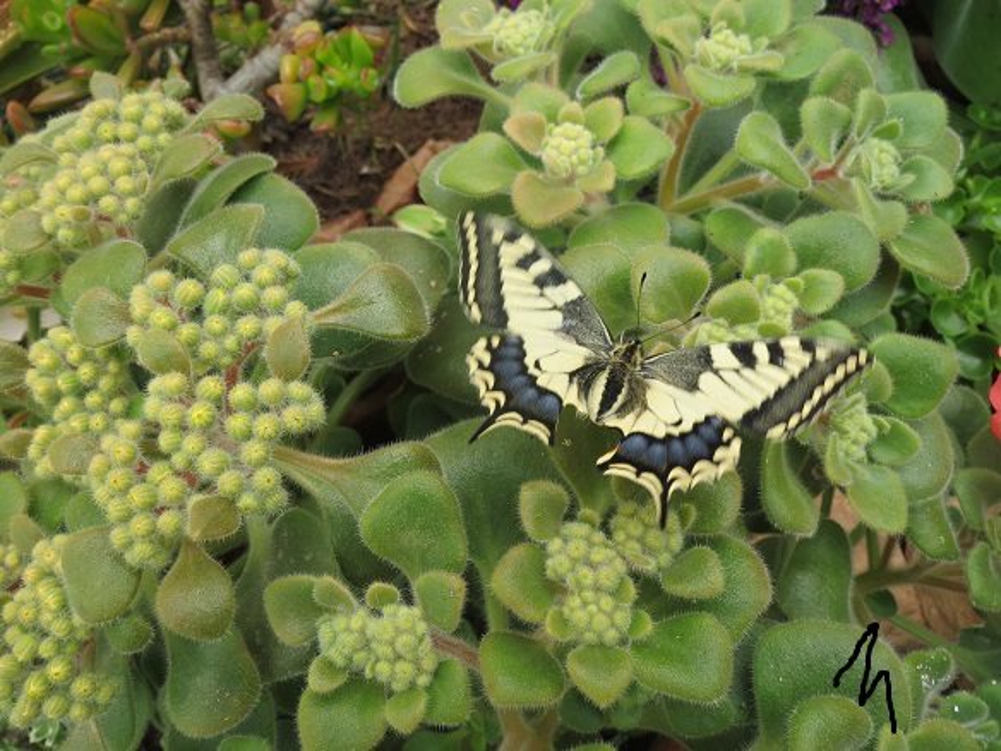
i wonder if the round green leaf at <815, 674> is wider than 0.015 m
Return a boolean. True
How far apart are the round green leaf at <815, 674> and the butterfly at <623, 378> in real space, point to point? 0.063 m.
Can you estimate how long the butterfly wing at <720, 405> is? 0.049 m.
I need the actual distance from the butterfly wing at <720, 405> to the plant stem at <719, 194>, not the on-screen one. 0.083 m.
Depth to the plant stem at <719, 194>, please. 0.316 m.
